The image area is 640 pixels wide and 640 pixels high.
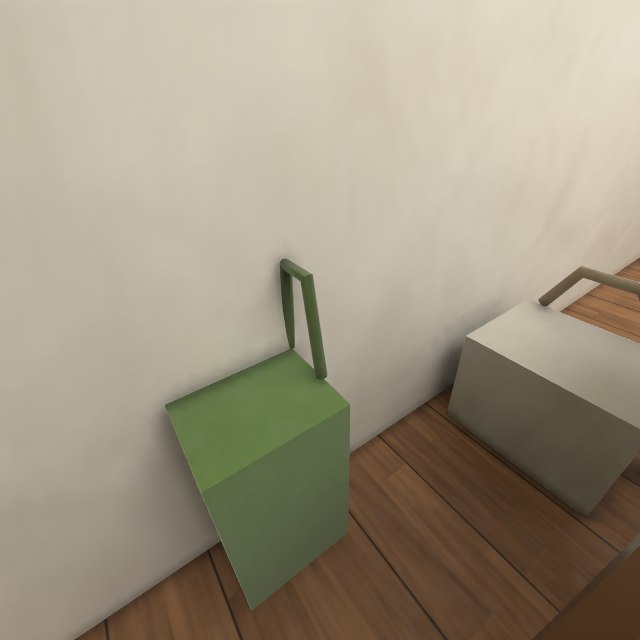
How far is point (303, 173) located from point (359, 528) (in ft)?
2.91

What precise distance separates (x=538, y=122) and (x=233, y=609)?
1.43 m

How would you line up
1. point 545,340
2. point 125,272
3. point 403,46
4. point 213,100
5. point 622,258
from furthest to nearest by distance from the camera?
1. point 622,258
2. point 545,340
3. point 403,46
4. point 125,272
5. point 213,100

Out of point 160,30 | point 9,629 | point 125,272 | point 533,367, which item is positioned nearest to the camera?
point 160,30

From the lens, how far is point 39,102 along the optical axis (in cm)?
35.5

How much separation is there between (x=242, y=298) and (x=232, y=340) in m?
0.09

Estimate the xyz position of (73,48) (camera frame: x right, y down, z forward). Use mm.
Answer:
(-258, -284, 352)

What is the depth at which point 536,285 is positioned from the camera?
1.39 metres

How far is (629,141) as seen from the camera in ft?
4.24

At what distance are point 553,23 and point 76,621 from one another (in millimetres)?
1678

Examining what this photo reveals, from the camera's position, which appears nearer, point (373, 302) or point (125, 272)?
point (125, 272)

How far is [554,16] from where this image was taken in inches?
29.49

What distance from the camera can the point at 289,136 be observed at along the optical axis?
52.5cm

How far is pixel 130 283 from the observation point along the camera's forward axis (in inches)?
19.10

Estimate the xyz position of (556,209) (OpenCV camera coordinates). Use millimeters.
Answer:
(833, -389, 1185)

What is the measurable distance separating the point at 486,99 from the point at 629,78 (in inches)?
29.88

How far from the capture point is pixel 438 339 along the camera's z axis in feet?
3.62

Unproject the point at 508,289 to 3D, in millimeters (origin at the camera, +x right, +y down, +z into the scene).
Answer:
(699, -113, 1248)

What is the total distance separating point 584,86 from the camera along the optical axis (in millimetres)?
943

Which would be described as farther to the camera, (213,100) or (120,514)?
(120,514)

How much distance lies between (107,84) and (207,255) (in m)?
0.23

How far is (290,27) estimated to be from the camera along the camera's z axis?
0.46 meters

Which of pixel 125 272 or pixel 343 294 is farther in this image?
pixel 343 294
